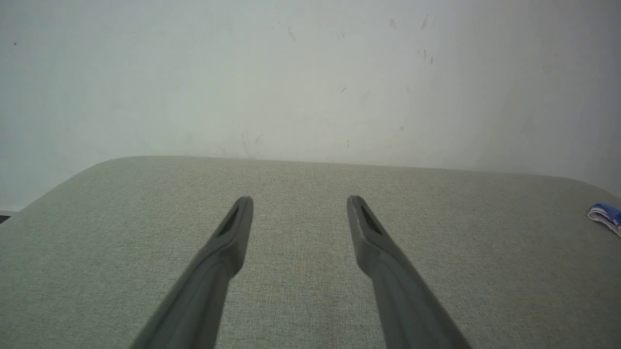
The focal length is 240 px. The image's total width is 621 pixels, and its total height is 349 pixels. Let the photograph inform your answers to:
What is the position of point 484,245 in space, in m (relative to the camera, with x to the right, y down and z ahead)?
(0.210, 0.093, 0.280)

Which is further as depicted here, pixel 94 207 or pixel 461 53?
pixel 461 53

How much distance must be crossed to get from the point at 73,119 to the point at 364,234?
846 mm

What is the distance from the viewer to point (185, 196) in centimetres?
35.4

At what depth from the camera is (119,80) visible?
22.04 inches

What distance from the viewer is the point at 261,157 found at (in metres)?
0.650

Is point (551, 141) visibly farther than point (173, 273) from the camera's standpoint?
Yes

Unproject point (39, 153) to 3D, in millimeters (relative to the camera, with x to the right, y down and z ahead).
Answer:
(-794, -42, 671)

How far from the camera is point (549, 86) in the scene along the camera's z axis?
0.523 m

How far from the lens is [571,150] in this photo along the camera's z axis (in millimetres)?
595

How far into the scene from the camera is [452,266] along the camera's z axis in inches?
9.91

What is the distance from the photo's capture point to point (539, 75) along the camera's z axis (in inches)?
20.23

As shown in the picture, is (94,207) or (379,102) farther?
(379,102)

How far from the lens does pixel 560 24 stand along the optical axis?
1.525 ft

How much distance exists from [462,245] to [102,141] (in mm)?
845

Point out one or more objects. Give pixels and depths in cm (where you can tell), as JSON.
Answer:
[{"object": "desk", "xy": [96, 242], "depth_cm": 26.8}, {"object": "shirt", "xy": [606, 215]}]

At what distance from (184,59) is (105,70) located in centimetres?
20.0

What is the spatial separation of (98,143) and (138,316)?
0.652m
